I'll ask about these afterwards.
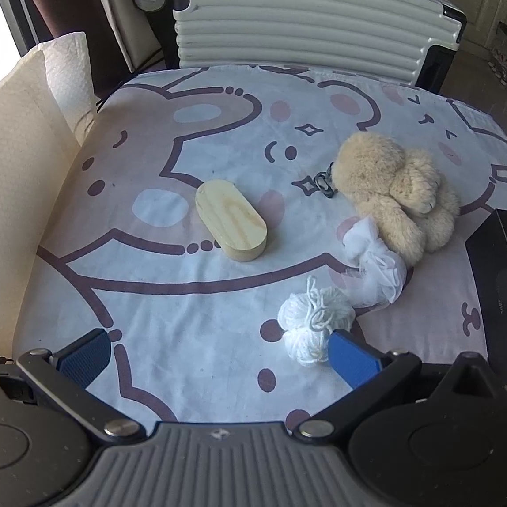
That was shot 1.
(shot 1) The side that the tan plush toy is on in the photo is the right.
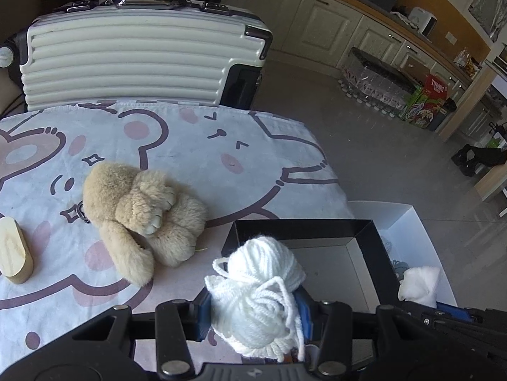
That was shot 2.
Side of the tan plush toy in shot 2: left.
